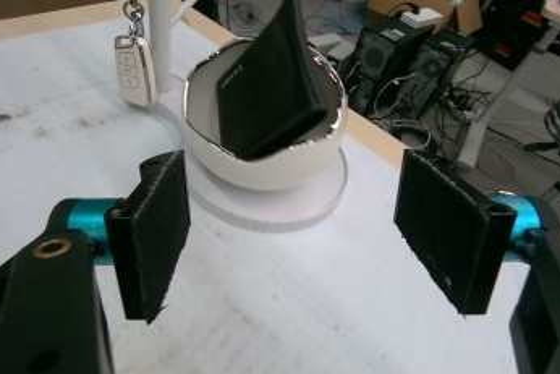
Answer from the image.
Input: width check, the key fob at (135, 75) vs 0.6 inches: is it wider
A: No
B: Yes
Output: B
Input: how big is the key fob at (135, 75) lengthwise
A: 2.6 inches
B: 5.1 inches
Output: A
